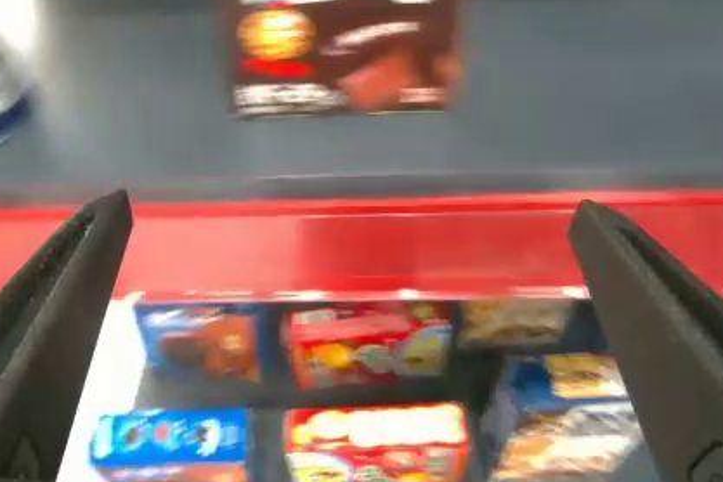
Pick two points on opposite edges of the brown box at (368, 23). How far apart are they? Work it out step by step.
Actual span ~ 8.4 cm
Opposite edges: (224, 23), (456, 23)
Span in the image = 456 - 224 = 232 px
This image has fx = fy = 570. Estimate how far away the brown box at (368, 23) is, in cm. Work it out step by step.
Depth = focal length * actual span / span in the image = 570 * 8.4 / 232 = 20.6 cm
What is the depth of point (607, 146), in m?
0.21
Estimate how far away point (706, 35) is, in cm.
25.5
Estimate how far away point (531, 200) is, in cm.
20.5
